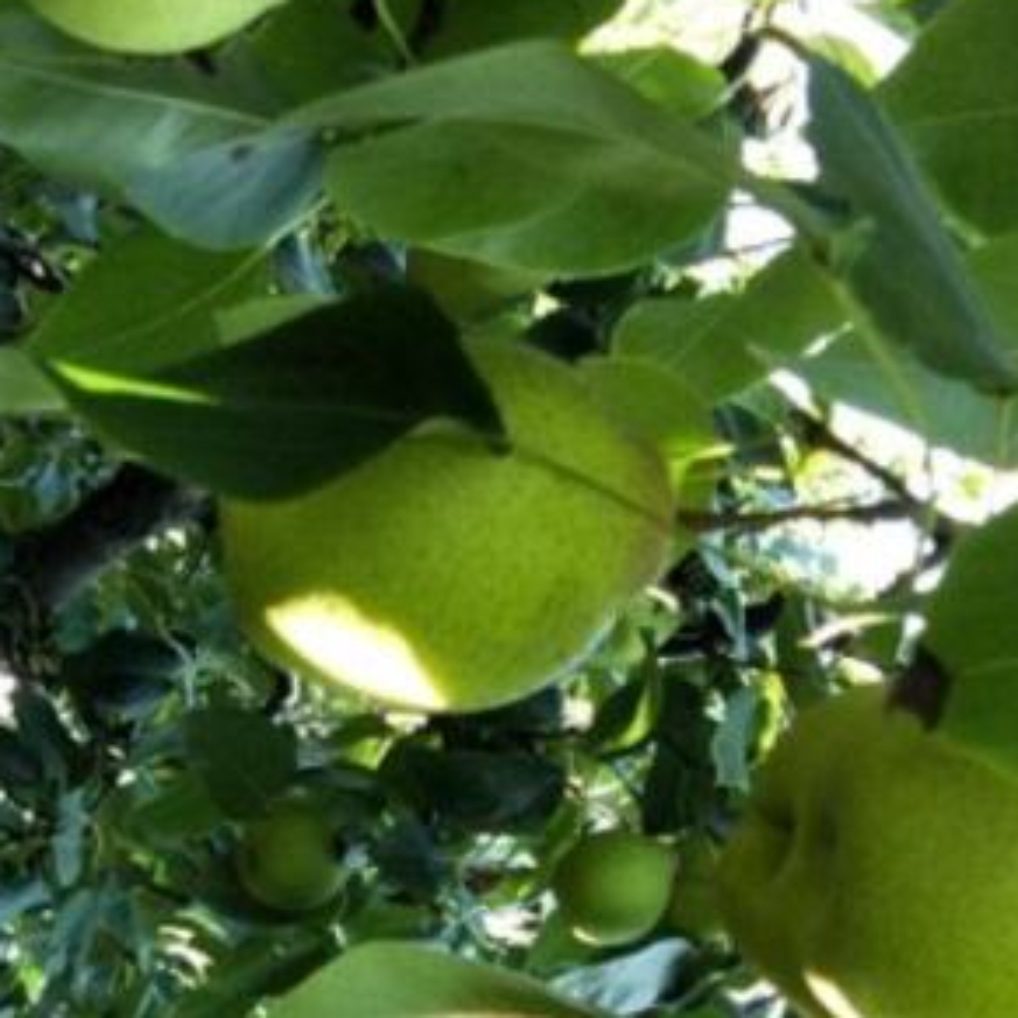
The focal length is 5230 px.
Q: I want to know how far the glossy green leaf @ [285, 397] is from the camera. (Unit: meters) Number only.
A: 0.869
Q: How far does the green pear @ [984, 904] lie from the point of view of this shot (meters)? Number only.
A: 0.828
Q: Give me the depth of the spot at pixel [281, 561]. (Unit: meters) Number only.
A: 0.943
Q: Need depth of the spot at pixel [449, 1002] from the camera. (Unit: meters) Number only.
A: 0.941
